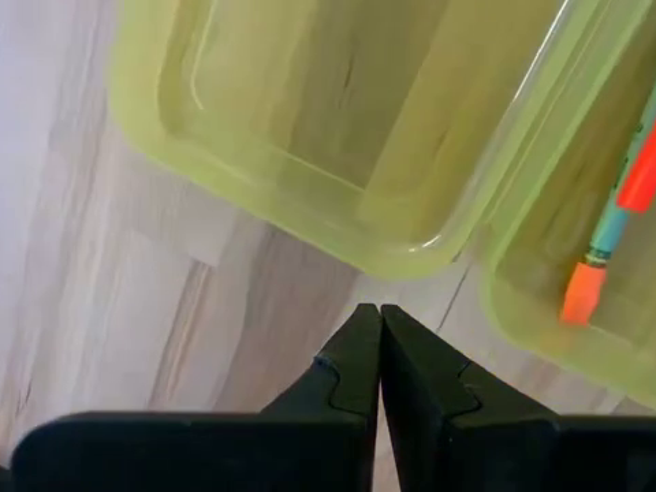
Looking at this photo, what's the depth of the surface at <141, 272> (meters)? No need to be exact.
0.21 m
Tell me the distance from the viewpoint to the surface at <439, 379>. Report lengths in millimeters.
67 mm
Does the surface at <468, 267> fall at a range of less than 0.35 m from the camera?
yes
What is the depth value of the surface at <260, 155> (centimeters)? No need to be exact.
18 cm
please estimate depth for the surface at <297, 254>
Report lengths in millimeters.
190 mm
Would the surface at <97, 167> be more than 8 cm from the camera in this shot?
yes
